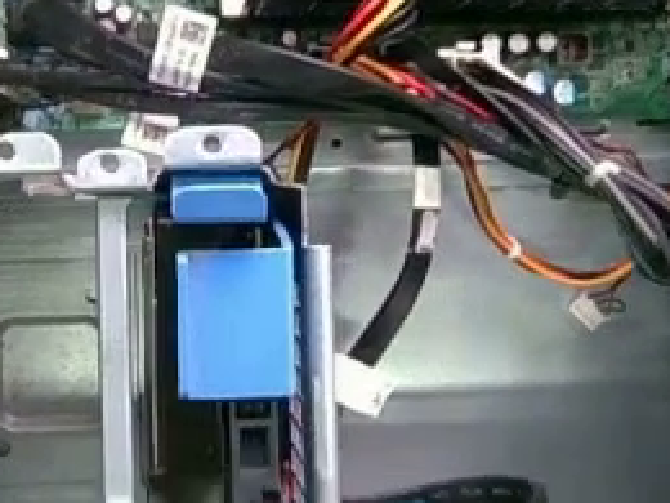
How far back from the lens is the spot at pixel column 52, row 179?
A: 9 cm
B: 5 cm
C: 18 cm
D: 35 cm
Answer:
C
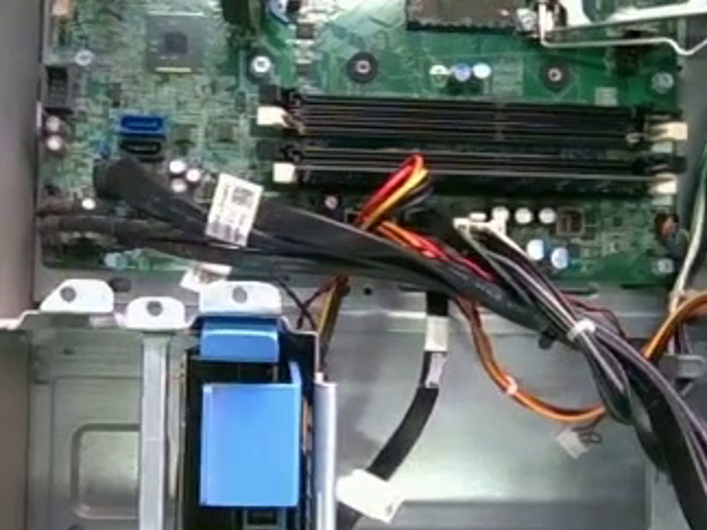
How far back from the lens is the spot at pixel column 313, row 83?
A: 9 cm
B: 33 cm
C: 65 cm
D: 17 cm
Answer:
B
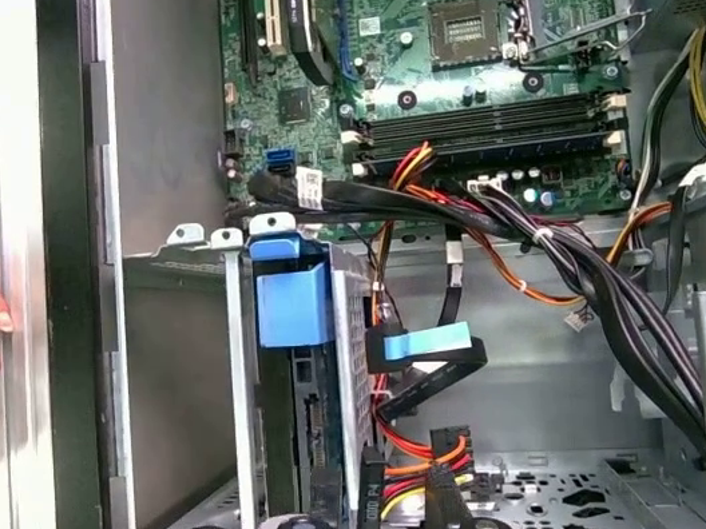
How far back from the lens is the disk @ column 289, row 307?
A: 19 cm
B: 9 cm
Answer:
A
